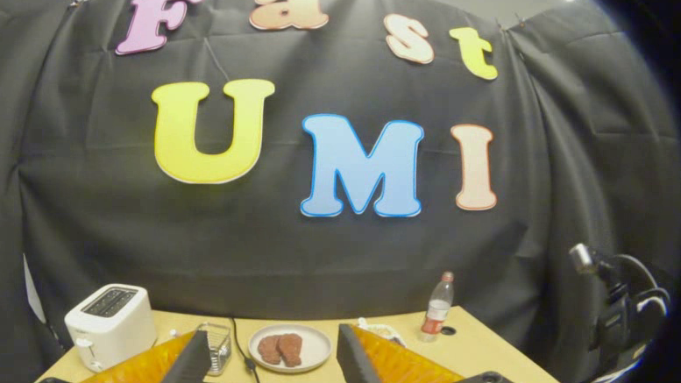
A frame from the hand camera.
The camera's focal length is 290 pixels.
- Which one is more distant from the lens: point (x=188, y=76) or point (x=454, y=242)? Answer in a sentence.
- The more distant is point (x=454, y=242).
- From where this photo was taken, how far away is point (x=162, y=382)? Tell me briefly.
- Approximately 7 cm.
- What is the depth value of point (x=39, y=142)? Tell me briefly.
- 52 cm, roughly.
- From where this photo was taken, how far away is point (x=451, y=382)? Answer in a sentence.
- I'd say 8 cm.
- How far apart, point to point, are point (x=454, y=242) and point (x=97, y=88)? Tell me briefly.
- Estimated: 134 cm.
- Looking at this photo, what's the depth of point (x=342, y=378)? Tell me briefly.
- Somewhere near 52 cm.
